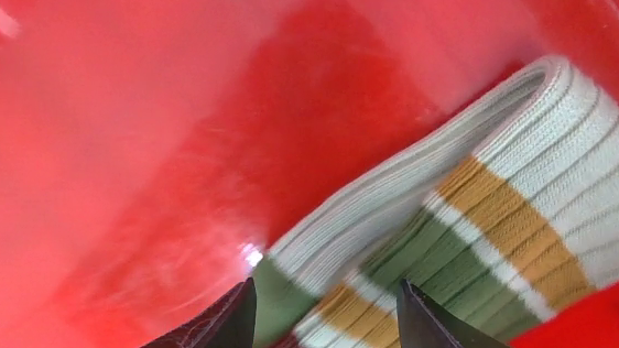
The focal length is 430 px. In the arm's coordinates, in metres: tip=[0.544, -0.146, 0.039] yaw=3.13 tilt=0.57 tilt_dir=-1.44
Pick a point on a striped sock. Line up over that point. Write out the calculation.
Striped sock: at (560, 206)
Spot straight below the gripper: (326, 283)
Gap right in the image ≈ 0.075 m
Gap up in the image ≈ 0.032 m
Image right, in the arm's axes = (cos(yaw), sin(yaw)) = (cos(3.13), sin(3.13)) = (-1.000, 0.012)
Image up, in the arm's axes = (-sin(yaw), cos(yaw)) = (-0.012, -1.000)
Move = gap right · image right + gap up · image up = 0.075 · (-1.000, 0.012) + 0.032 · (-0.012, -1.000) = (-0.075, -0.031) m
Target = tip + move = (0.544, -0.146) + (-0.075, -0.031) = (0.469, -0.177) m
Length of the move = √((-0.075)² + (-0.031)²) = 0.081 m
Already lined up (within 0.02 m)? 0.081 ≥ 0.02, so no
